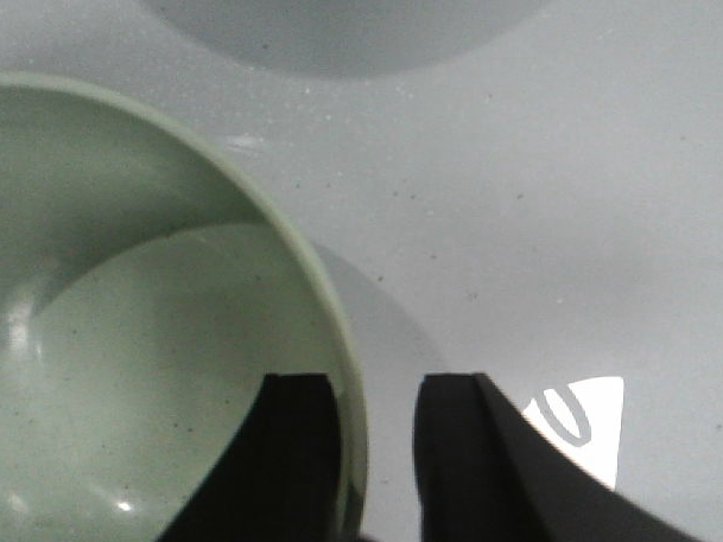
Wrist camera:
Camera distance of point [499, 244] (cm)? 15.9 cm
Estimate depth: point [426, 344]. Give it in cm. 16.4 cm
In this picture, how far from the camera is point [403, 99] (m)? 0.158 m
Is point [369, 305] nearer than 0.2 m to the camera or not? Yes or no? Yes
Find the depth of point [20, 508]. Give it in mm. 150 mm
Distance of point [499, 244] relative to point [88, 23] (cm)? 13.1 cm
